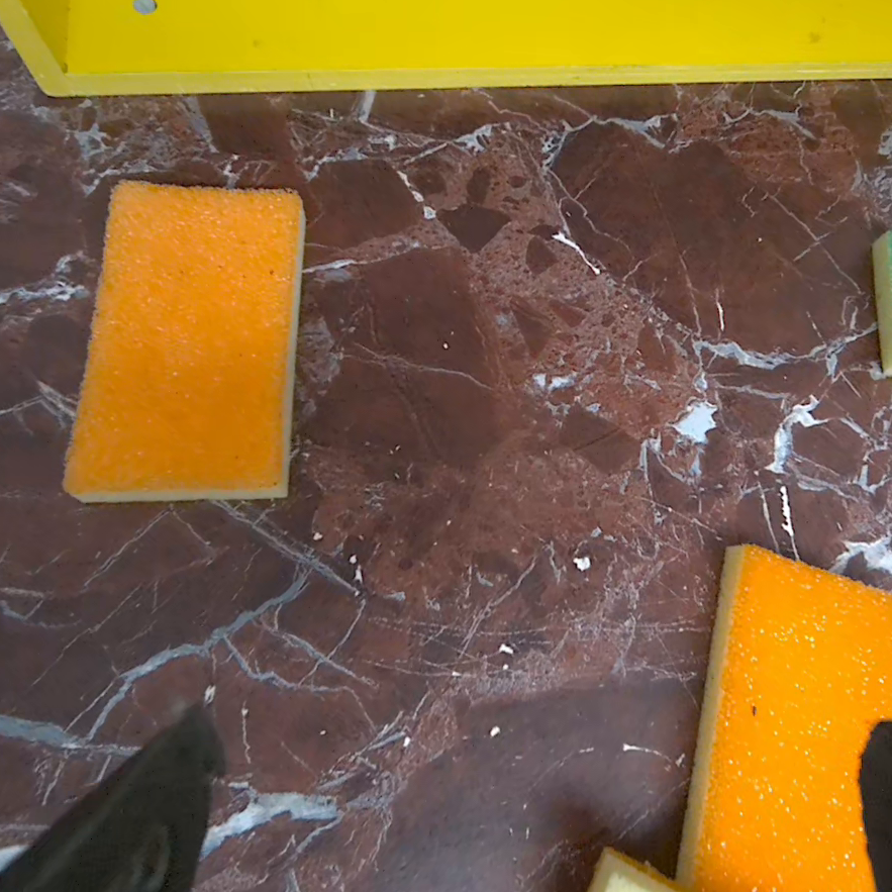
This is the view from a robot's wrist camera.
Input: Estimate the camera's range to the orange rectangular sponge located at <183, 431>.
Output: 0.239 meters from the camera.
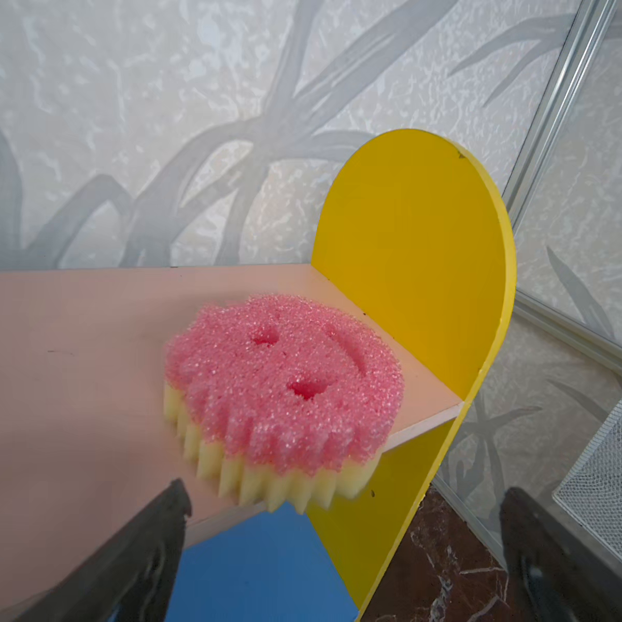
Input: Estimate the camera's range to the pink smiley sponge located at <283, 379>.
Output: 0.141 meters from the camera.
